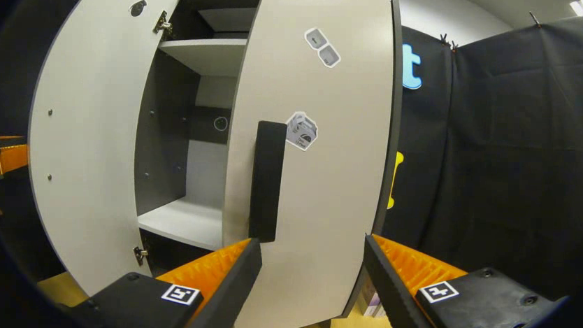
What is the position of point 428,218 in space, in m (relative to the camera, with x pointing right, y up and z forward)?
(0.691, -0.342, 0.967)

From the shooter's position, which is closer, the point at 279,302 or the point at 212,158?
the point at 279,302

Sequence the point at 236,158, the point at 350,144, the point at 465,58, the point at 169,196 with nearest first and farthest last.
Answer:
1. the point at 236,158
2. the point at 350,144
3. the point at 169,196
4. the point at 465,58

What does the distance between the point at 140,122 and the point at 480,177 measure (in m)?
1.192

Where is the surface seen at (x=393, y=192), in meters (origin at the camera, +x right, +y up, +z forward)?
(0.464, -0.160, 0.947)

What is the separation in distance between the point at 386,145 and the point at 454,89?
0.949 metres

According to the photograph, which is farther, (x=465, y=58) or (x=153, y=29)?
(x=465, y=58)

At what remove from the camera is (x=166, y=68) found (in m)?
0.431

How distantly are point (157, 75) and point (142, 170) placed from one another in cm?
24.7

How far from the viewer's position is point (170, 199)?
1.859ft

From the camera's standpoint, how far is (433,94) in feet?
2.913

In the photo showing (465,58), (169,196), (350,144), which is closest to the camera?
(350,144)

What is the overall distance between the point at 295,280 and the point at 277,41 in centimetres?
44.8

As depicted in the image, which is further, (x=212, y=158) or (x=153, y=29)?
(x=212, y=158)

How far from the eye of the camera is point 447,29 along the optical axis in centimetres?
94.1

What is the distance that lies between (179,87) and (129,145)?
244 millimetres

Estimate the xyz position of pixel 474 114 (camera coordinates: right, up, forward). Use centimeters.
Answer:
(84.8, 23.5, 75.5)

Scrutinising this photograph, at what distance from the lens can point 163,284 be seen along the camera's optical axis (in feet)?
0.244

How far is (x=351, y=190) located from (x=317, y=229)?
0.090m

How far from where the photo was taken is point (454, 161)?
87.2cm

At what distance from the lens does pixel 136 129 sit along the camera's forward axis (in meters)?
0.376

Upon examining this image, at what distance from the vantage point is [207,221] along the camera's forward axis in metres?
0.510

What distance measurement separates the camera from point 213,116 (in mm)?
614
